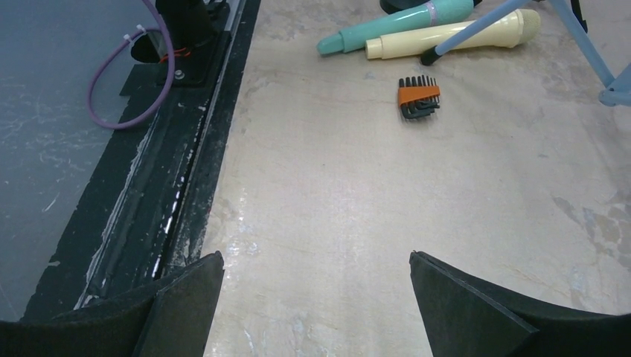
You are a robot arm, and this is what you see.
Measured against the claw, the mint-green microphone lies right.
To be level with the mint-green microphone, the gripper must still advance 38.6 centimetres.
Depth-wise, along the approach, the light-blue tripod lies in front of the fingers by 22.1 centimetres.
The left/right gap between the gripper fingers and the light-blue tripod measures 31.3 centimetres right.
